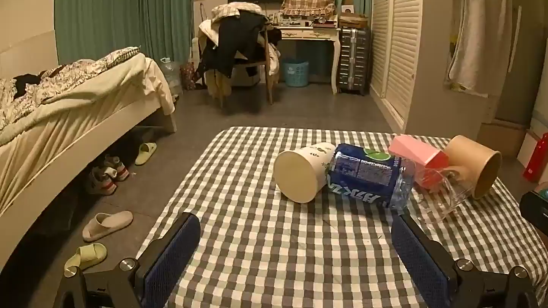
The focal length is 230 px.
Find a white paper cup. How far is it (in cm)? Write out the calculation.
Location: (301, 172)
Edges: (274, 162), (326, 175)
Span in the image = sqrt((326 - 274)^2 + (175 - 162)^2) = 54 px
Actual span: about 7.1 cm
Distance = focal length * actual span / span in the image = 230 * 7.1 / 54 = 30.2 cm
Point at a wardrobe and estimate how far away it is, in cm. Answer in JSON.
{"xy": [402, 21], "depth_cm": 144.0}
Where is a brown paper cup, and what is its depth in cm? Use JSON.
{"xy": [476, 165], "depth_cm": 27.2}
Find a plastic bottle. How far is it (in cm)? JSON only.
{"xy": [366, 175], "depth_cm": 27.5}
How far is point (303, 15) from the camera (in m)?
2.22
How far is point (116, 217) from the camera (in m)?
0.82
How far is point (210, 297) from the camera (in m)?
0.18
